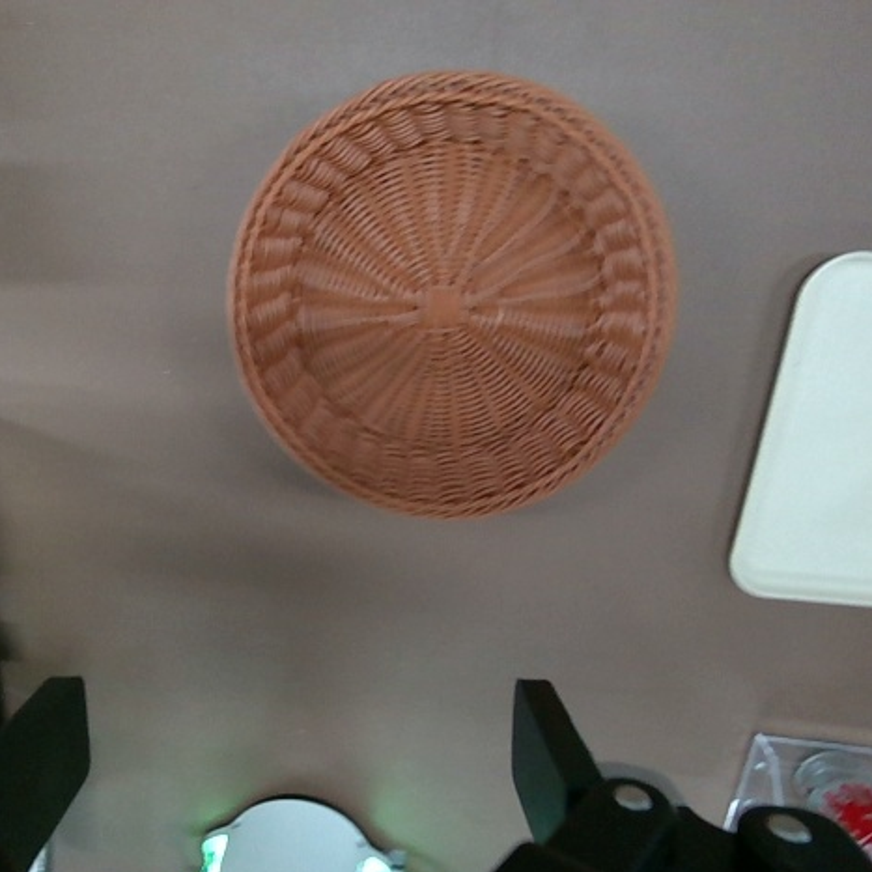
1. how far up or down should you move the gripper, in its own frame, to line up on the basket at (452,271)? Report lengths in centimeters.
up by 12
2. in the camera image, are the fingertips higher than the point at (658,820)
yes
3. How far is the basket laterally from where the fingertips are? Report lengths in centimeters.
right by 8
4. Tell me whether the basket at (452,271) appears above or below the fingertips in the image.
above
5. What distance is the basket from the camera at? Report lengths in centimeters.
51
